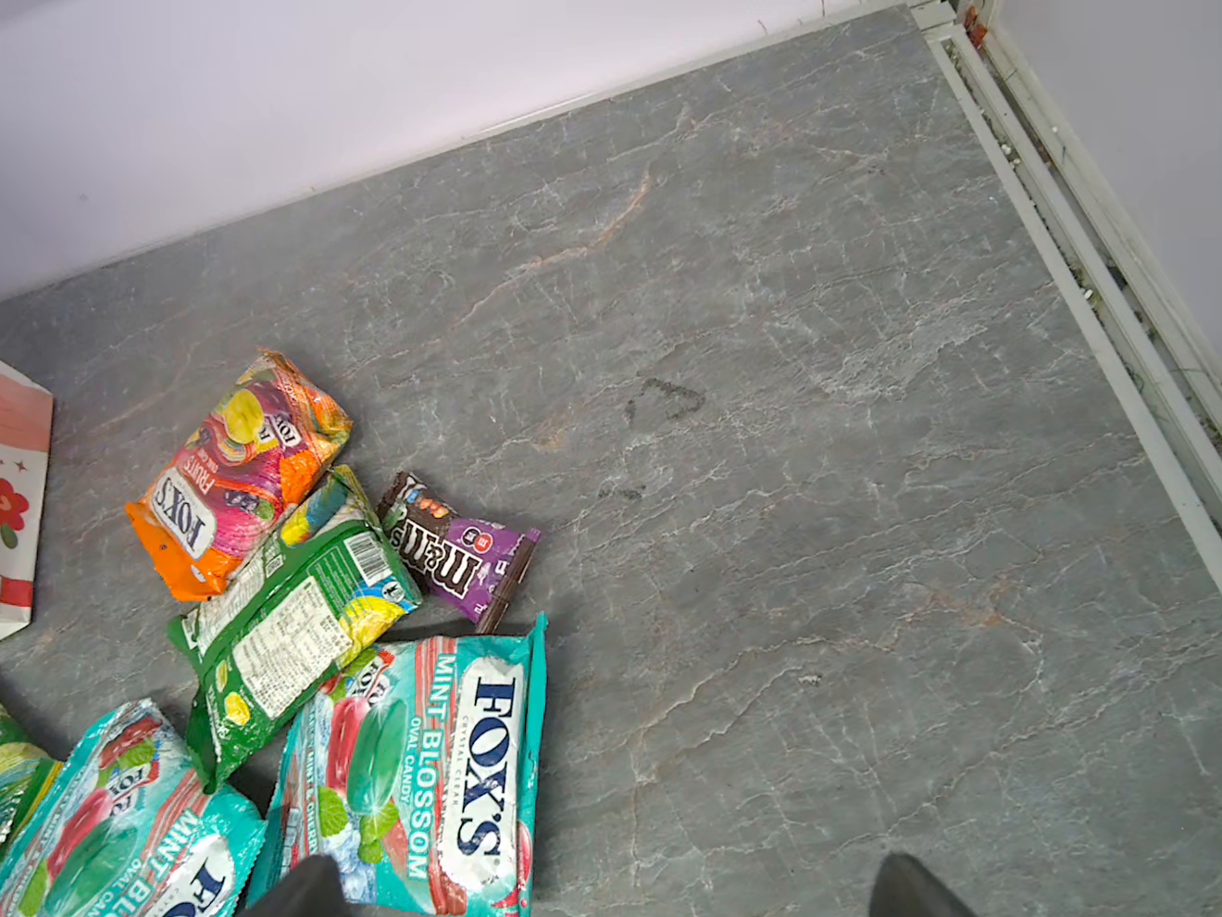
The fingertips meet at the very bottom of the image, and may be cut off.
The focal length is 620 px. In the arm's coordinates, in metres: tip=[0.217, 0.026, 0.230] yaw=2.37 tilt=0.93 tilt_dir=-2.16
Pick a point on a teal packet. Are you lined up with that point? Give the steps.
Teal packet: pixel (406, 789)
Going straight down, the gripper lands at: (712, 864)
Error right in the image ≈ -0.137 m
Error up in the image ≈ 0.031 m
Image right, in the arm's axes = (cos(yaw), sin(yaw)) = (cos(2.37), sin(2.37)) = (-0.717, 0.697)
Image up, in the arm's axes = (-sin(yaw), cos(yaw)) = (-0.697, -0.717)
Move = error right × image right + error up × image up = -0.137 × (-0.717, 0.697) + 0.031 × (-0.697, -0.717) = (0.077, -0.118) m
Goal = tip + move = (0.217, 0.026) + (0.077, -0.118) = (0.294, -0.092) m
Length of the move = √(0.077² + (-0.118)²) = 0.141 m
Lined up (within 0.02 m)? 0.141 ≥ 0.02, so no
